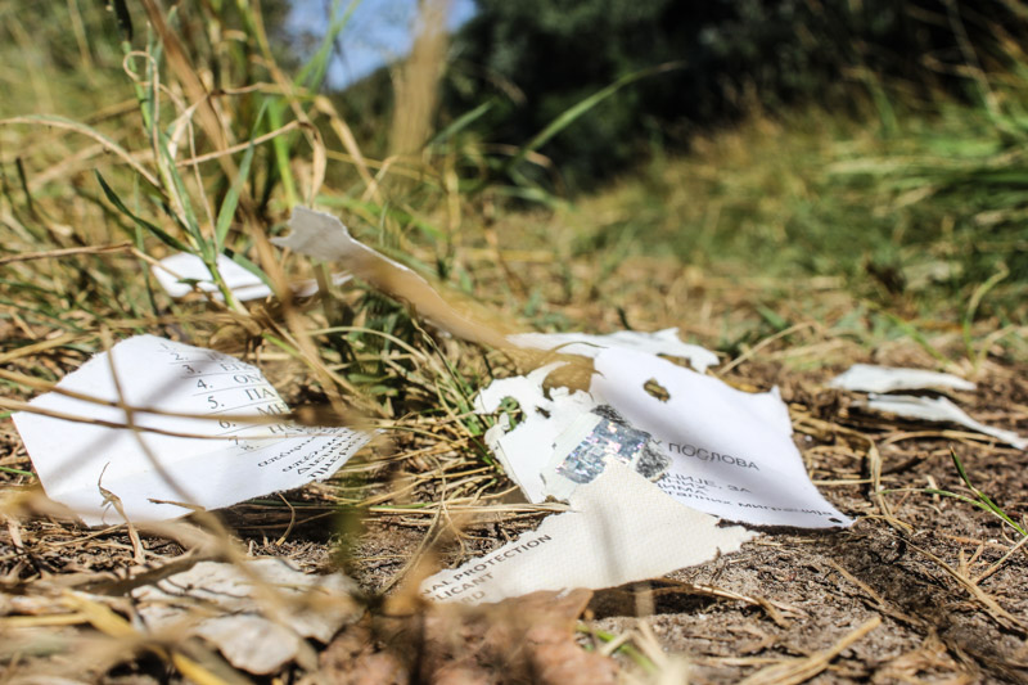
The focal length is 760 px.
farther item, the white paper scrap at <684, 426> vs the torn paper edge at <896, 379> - The torn paper edge.
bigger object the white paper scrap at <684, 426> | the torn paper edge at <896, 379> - The white paper scrap.
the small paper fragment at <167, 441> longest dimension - 6.1 centimeters.
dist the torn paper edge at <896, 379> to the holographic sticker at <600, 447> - 9.8 centimeters.
